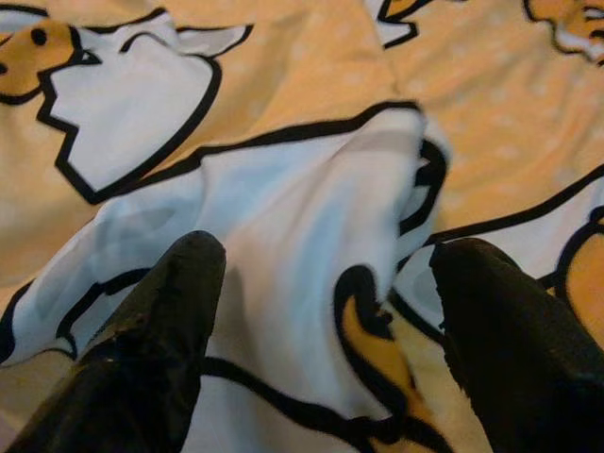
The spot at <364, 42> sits 9 inches from the camera.
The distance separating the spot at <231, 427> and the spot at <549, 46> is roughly 11 inches.
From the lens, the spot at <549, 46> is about 10 inches away.
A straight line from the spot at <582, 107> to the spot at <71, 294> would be 11 inches long.
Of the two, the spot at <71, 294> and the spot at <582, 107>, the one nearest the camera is the spot at <71, 294>.
